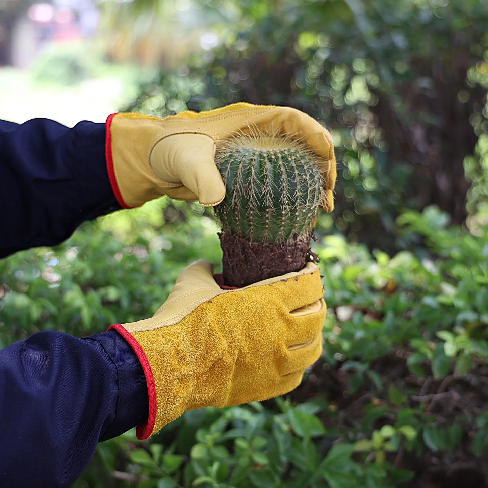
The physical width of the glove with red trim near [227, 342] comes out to 13.3 cm.
